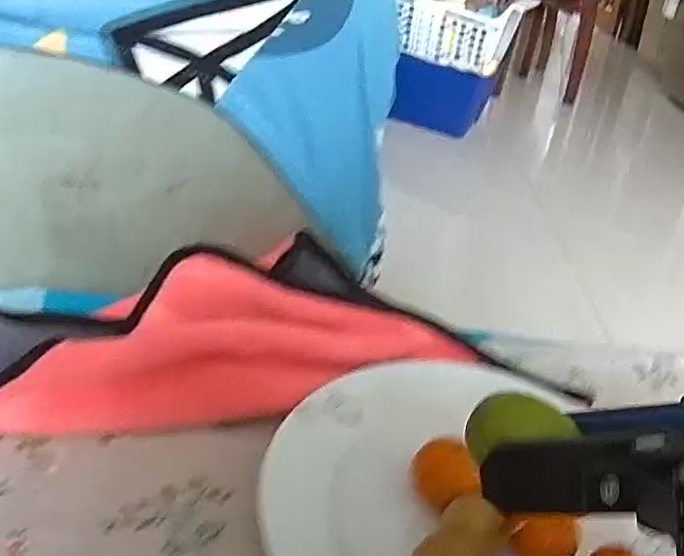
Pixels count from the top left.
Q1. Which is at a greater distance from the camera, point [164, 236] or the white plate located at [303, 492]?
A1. point [164, 236]

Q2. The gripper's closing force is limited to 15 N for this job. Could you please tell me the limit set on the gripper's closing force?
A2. 15 N

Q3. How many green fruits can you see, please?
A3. Just one

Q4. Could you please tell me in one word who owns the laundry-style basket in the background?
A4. Unknown

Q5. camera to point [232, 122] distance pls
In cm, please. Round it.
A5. 38

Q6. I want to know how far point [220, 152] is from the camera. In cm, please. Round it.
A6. 39

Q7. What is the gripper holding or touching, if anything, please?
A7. The gripper appears to be holding or touching a round green fruit.

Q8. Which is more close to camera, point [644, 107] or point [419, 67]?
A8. point [419, 67]

